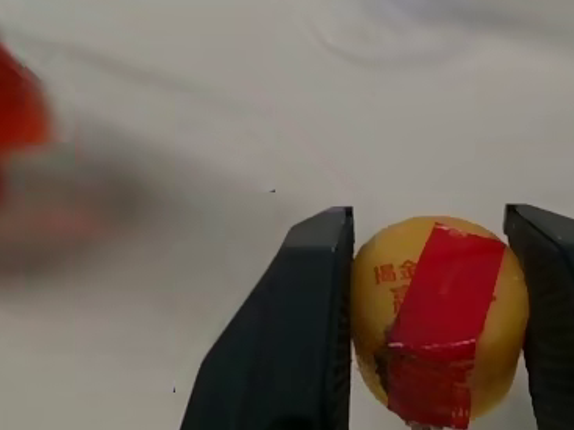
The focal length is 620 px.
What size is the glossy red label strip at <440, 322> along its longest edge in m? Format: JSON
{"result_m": 0.027}

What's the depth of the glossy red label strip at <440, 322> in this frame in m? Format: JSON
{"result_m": 0.078}

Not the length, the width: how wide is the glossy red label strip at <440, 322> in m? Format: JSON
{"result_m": 0.011}

